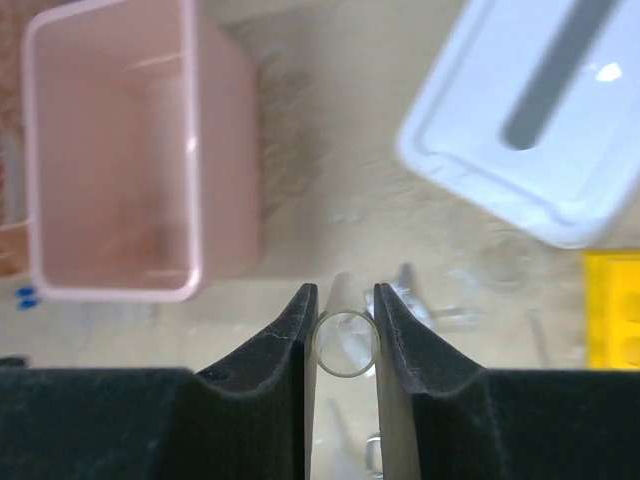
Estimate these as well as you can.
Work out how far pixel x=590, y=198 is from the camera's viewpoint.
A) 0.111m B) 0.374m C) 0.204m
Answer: B)
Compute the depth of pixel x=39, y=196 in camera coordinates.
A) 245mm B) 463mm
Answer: B)
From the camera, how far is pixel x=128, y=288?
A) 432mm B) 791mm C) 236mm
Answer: A)
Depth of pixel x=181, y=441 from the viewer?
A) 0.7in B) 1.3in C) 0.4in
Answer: B)
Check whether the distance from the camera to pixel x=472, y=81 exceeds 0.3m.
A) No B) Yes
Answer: B)
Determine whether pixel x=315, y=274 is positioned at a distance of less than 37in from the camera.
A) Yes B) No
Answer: A)
